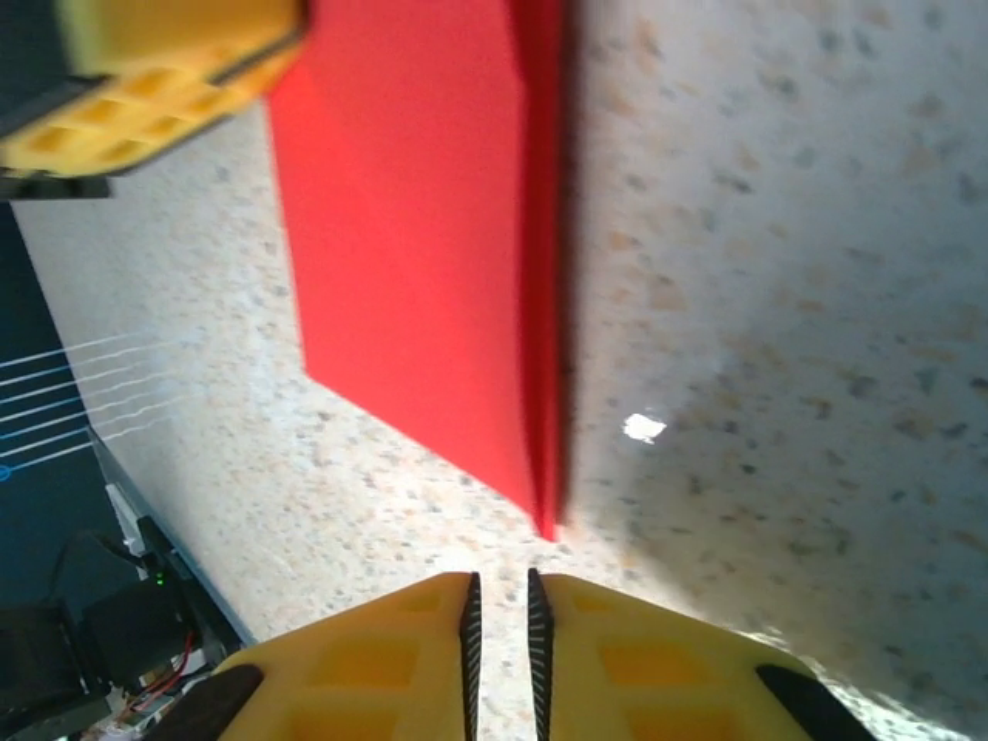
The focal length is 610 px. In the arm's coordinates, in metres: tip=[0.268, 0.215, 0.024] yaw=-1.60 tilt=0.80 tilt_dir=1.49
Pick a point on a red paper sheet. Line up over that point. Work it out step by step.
Red paper sheet: pixel (417, 107)
Where the gripper would land: (586, 540)
Error right in the picture ≈ -0.038 m
Error up in the picture ≈ 0.070 m
Picture right, in the arm's axes = (cos(yaw), sin(yaw)) = (cos(-1.60), sin(-1.60)) = (-0.029, -1.000)
Picture up, in the arm's axes = (-sin(yaw), cos(yaw)) = (1.000, -0.029)
Move = error right · picture right + error up · picture up = -0.038 · (-0.029, -1.000) + 0.070 · (1.000, -0.029) = (0.071, 0.036) m
Goal = tip + move = (0.268, 0.215) + (0.071, 0.036) = (0.339, 0.251) m
Length of the move = √(0.071² + 0.036²) = 0.080 m
Already lined up (within 0.02 m)? 0.080 ≥ 0.02, so no
